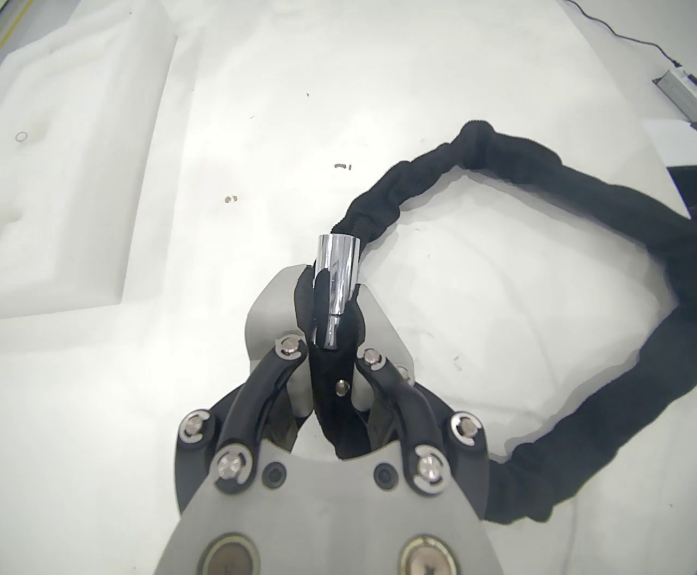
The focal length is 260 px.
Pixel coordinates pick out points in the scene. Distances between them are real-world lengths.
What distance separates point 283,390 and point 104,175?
0.658ft

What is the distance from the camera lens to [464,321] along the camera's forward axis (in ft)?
0.45

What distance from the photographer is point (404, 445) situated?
62mm

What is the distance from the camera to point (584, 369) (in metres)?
0.12

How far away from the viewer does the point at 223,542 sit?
0.05 m

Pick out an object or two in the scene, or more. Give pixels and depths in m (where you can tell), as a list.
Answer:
- chain [599, 218]
- chrome cylinder [336, 271]: 0.119 m

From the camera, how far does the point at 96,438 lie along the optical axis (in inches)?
5.81

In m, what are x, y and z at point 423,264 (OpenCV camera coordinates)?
(0.051, -0.016, 0.148)

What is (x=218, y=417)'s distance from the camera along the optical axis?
0.251 ft

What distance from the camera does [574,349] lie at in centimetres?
12.6

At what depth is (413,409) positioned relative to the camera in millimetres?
72

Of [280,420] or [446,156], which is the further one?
[446,156]

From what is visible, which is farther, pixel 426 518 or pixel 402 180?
pixel 402 180

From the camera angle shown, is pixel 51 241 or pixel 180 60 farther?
pixel 180 60

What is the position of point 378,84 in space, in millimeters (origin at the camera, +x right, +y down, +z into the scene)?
(34, -157, 191)

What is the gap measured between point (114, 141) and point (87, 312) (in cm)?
12.4

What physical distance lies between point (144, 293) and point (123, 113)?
0.14m

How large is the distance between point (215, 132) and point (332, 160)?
103 millimetres
